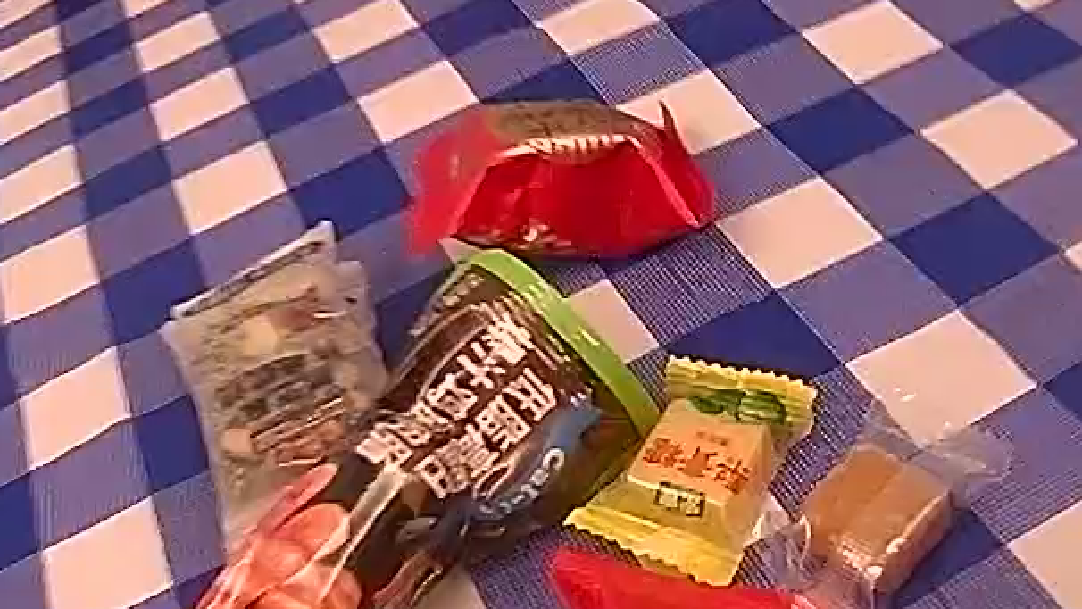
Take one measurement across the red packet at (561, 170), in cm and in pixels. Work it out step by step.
Real size ≈ 3.4 cm
Edge pixels: (560, 258), (563, 103)
Size in the image = √((563 − 560)² + (258 − 103)²) = 155 px
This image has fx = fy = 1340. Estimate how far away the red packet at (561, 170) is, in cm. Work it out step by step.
Distance = focal length × real size ÷ size in the image = 1340 × 3.4 ÷ 155 = 29.4 cm
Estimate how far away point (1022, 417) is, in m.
0.247
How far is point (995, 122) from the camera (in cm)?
31.1
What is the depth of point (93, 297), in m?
0.323
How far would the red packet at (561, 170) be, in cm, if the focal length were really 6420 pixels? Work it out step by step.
Distance = focal length × real size ÷ size in the image = 6420 × 3.4 ÷ 155 = 140.8 cm
